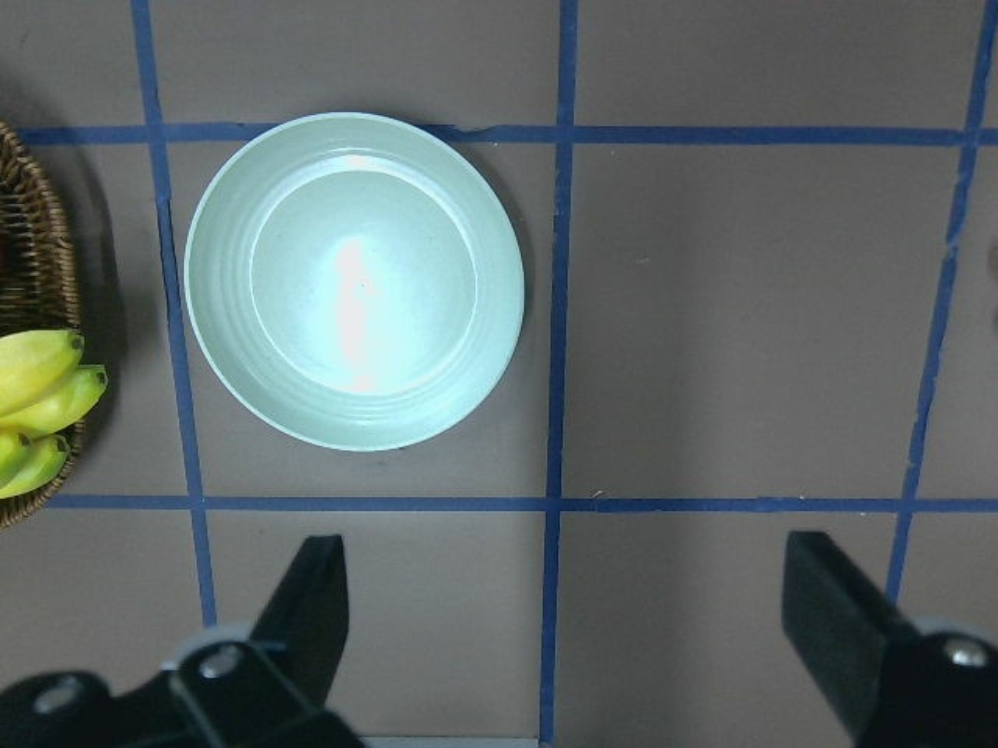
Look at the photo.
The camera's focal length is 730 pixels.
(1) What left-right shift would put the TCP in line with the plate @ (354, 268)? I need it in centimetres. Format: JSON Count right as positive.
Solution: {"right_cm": -11.3}
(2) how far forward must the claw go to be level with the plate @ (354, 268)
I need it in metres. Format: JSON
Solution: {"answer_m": 0.294}
